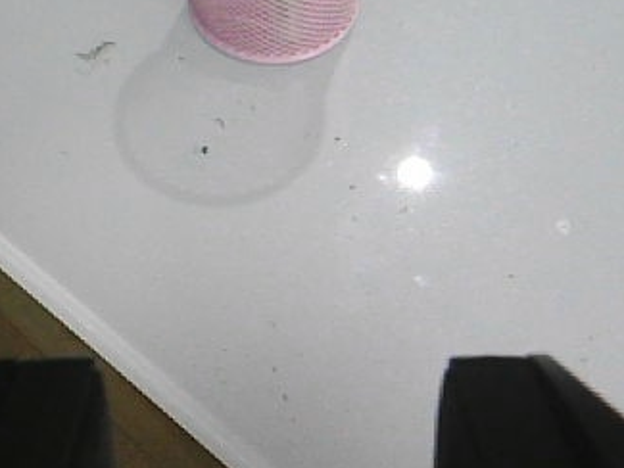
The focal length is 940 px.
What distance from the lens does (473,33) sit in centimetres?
44.2

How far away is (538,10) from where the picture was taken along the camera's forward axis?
0.451 m

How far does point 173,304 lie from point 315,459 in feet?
0.264

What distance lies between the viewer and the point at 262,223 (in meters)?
0.388

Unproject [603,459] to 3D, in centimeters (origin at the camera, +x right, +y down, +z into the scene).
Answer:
(2.7, 2.1, 9.2)

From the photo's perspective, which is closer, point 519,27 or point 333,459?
point 333,459

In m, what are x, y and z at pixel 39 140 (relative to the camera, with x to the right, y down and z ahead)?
(-0.118, -0.040, 0.402)

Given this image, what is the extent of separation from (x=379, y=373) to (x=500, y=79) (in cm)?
15.3

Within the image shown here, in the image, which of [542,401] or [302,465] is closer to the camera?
[542,401]

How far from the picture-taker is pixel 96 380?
10.8 centimetres

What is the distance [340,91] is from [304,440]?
159mm

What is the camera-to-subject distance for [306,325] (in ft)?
1.205

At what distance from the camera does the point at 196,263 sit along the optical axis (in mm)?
378

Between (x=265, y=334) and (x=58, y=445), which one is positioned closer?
(x=58, y=445)

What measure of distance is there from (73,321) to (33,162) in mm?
77

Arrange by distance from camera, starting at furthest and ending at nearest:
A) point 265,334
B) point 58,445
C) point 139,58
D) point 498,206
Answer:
point 139,58 > point 498,206 > point 265,334 > point 58,445

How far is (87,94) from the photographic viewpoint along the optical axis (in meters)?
0.415

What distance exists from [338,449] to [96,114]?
7.05 inches

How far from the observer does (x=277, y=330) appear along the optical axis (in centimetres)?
36.6

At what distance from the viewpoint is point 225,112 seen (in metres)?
0.414

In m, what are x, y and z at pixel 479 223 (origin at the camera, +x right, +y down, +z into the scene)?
(0.068, -0.005, 0.394)

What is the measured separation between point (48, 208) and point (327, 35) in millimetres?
145

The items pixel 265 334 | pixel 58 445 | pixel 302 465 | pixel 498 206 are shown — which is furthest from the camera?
pixel 498 206
